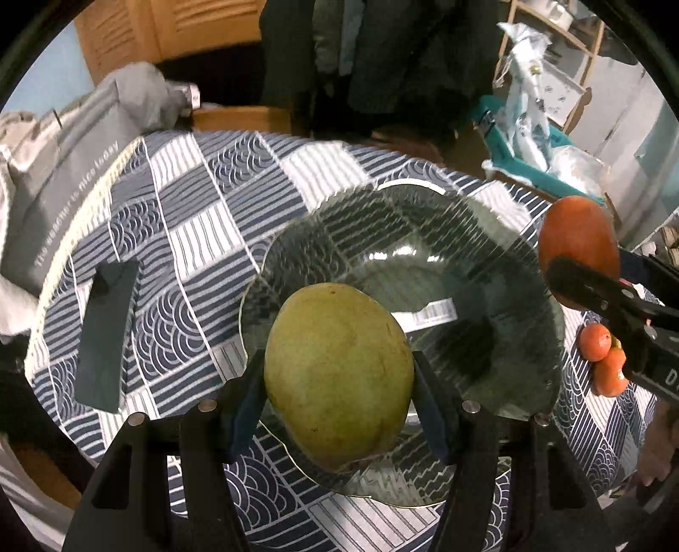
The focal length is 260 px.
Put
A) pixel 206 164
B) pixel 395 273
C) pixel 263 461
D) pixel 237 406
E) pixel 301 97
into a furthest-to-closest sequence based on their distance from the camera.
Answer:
1. pixel 301 97
2. pixel 206 164
3. pixel 395 273
4. pixel 263 461
5. pixel 237 406

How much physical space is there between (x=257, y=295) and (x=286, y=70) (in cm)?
46.5

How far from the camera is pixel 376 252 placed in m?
0.238

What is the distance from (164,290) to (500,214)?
1.179ft

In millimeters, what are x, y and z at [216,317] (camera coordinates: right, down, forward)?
(-105, 27, 207)

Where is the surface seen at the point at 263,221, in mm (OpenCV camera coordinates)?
(-72, -63, 240)

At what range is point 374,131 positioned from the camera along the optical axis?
26.96 inches

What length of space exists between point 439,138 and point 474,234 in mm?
579

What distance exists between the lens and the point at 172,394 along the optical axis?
0.174 m

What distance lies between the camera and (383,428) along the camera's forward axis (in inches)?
3.07

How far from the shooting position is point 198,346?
195 mm

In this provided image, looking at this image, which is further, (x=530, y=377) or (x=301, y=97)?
(x=301, y=97)

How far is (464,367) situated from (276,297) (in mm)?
172

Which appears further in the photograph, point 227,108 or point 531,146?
point 227,108

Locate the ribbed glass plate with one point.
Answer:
[488,238]

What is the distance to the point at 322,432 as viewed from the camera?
0.076m

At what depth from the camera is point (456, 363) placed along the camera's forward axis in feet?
0.645

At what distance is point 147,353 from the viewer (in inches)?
7.22
